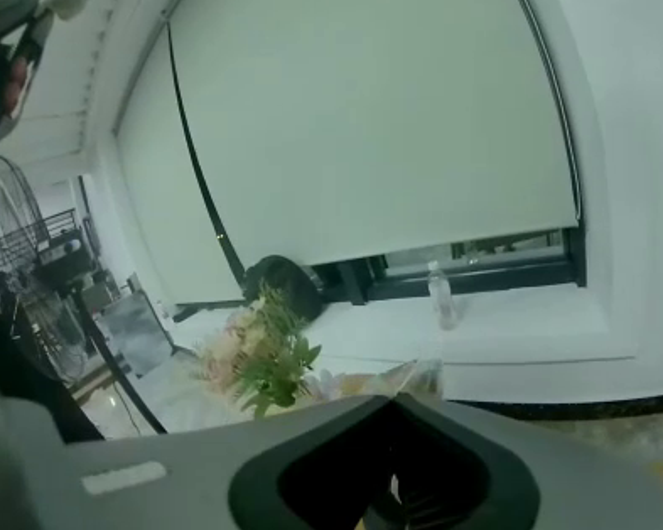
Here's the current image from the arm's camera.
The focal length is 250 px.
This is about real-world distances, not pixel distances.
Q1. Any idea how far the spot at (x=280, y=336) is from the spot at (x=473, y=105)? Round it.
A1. Close to 0.74 meters.

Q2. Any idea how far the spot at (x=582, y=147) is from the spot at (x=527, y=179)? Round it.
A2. Close to 0.17 meters.

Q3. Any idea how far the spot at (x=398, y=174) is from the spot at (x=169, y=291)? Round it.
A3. Close to 2.77 meters.

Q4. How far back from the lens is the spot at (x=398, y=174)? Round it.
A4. Close to 0.77 meters.

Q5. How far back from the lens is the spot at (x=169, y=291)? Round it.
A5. About 2.64 meters from the camera.

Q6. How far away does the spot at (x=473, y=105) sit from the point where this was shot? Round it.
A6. 0.57 meters, roughly.

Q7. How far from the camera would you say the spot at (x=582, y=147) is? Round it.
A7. That's 0.40 meters.

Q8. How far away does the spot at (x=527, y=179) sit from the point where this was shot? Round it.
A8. Roughly 0.55 meters.

